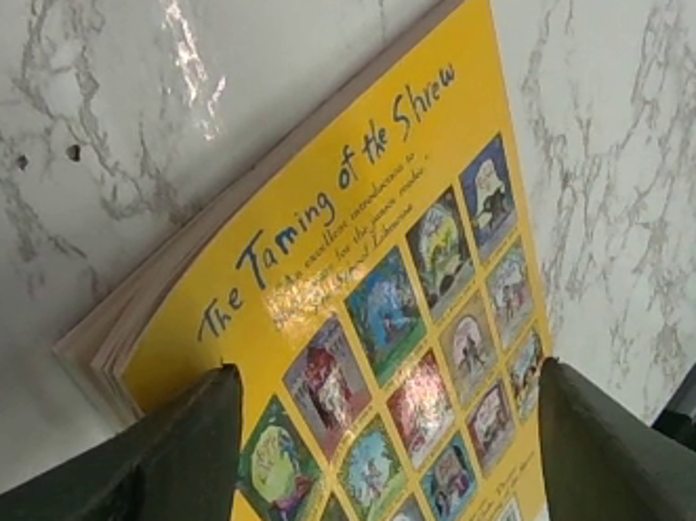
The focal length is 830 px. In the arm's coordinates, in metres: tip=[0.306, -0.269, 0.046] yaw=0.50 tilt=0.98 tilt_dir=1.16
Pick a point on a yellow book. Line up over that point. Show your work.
Yellow book: pixel (358, 274)
Where the gripper would land: (280, 343)
Offset right in the picture ≈ 0.027 m
Offset up in the picture ≈ 0.007 m
Picture right, in the arm's axes = (cos(yaw), sin(yaw)) = (cos(0.50), sin(0.50)) = (0.878, 0.479)
Picture up, in the arm's axes = (-sin(yaw), cos(yaw)) = (-0.479, 0.878)
Move = offset right × picture right + offset up × picture up = 0.027 × (0.878, 0.479) + 0.007 × (-0.479, 0.878) = (0.020, 0.019) m
Target = tip + move = (0.306, -0.269) + (0.020, 0.019) = (0.326, -0.250) m
Length of the move = √(0.020² + 0.019²) = 0.028 m
Already lined up (within 0.02 m)? 0.028 ≥ 0.02, so no
